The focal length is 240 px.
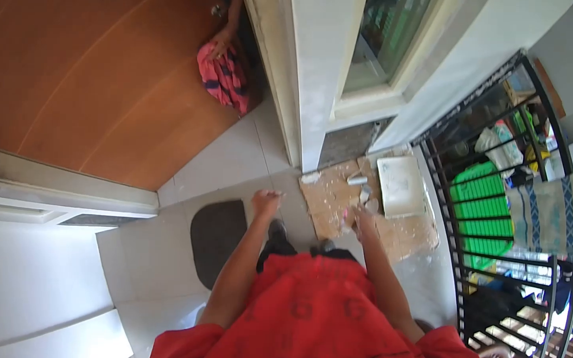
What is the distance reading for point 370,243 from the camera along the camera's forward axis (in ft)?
1.78

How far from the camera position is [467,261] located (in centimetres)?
122.9

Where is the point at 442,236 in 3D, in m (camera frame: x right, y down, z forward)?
(0.985, 0.354, 1.278)

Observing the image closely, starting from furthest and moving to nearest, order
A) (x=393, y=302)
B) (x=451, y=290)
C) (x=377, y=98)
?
(x=451, y=290) → (x=377, y=98) → (x=393, y=302)

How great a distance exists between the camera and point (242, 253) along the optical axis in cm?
45.5

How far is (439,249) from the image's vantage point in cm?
126.8

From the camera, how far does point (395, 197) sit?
1.30 m

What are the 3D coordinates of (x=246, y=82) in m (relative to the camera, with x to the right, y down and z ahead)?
(-0.180, -0.449, 1.055)

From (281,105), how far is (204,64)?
0.40 m

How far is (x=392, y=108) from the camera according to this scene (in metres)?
0.78

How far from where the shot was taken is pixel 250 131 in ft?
4.66

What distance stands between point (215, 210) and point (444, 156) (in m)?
1.62

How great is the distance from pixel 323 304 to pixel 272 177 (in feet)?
3.73

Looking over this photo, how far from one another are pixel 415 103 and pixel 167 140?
112.3cm

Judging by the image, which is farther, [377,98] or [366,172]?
[366,172]

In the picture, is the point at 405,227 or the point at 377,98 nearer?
the point at 377,98

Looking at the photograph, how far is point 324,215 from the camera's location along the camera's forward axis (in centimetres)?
137.4

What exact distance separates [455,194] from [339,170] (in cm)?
78.1

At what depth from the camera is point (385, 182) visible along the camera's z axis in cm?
135.1

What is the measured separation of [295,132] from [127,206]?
106.2 cm

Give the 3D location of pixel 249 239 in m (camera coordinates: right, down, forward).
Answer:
(-0.077, 0.126, 0.492)

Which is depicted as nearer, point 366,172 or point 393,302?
point 393,302

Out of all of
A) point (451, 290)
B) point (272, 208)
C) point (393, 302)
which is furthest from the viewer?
point (451, 290)
